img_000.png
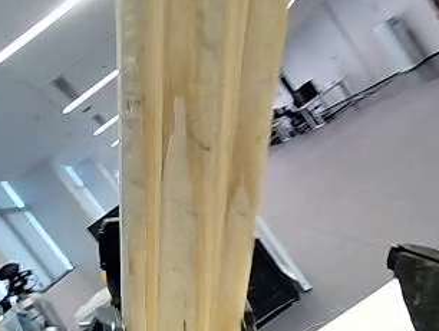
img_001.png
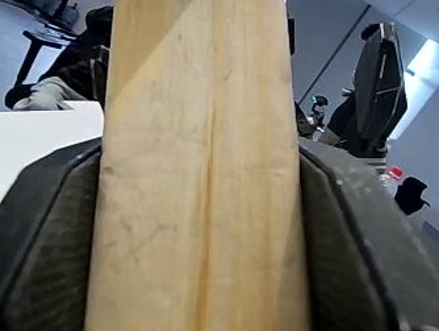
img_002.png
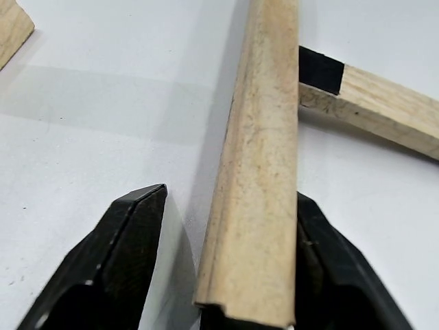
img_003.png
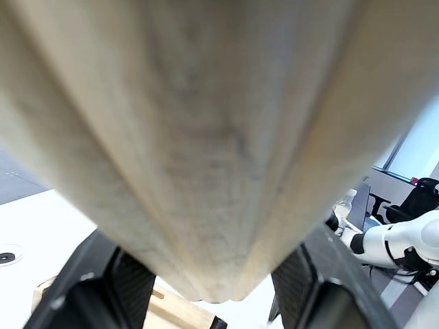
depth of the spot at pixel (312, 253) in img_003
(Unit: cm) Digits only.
5.6

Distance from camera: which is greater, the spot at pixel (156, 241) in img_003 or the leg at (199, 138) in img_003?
spot at pixel (156, 241) in img_003

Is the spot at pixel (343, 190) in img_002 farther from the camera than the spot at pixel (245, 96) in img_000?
No.

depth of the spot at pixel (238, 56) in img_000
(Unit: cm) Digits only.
11.6

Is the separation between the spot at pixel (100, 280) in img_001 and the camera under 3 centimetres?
No.

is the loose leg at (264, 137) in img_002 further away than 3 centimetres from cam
Yes.

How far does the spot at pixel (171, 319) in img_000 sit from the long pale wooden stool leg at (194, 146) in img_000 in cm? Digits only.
6.6

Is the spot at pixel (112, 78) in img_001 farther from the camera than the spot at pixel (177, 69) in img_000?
No.

